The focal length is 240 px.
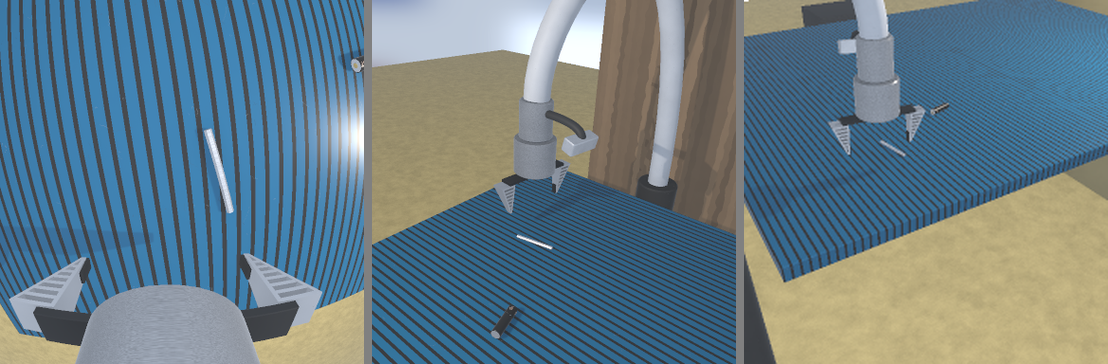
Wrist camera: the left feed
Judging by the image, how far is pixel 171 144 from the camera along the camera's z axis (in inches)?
7.16

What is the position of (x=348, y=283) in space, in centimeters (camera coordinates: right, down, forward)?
(22.6, 13.4, 24.6)

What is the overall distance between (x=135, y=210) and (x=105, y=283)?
0.088 meters

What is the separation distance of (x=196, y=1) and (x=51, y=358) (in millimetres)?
2093

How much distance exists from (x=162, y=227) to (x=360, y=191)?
0.212m

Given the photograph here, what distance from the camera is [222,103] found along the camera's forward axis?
176 millimetres

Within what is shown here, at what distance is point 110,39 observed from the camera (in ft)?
0.509

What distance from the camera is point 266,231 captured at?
21.0 centimetres

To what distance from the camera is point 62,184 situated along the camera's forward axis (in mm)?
184

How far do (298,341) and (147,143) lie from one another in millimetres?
1897

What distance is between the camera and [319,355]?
146.4 centimetres

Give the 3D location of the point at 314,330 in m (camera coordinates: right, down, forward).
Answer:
(0.991, 1.065, 1.323)

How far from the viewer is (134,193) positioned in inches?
7.49

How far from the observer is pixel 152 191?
191 mm

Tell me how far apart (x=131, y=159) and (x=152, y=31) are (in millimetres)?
103

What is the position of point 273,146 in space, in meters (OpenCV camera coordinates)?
(0.077, -0.029, 0.188)

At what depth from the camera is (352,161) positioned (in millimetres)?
198
